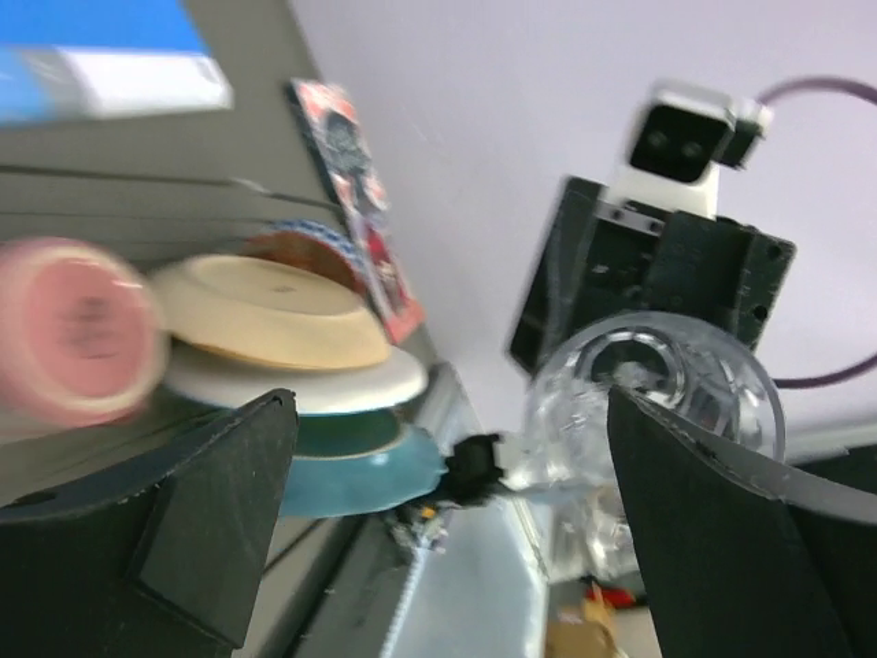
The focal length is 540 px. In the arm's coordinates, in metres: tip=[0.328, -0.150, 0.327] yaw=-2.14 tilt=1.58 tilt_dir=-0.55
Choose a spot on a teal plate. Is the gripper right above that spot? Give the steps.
Teal plate: pixel (363, 462)
Where the gripper would land: left of the image
Error right in the image ≈ 0.154 m
Error up in the image ≈ 0.086 m
Image right, in the arm's axes = (cos(yaw), sin(yaw)) = (cos(-2.14), sin(-2.14)) = (-0.539, -0.842)
Image up, in the arm's axes = (-sin(yaw), cos(yaw)) = (0.842, -0.539)
Move = error right * image right + error up * image up = 0.154 * (-0.539, -0.842) + 0.086 * (0.842, -0.539) = (-0.011, -0.176) m
New position = tip + move = (0.328, -0.150) + (-0.011, -0.176) = (0.317, -0.326) m
Distance to move = sqrt((-0.011)^2 + (-0.176)^2) = 0.176 m
Lined up (within 0.02 m)? 0.176 >= 0.02, so no
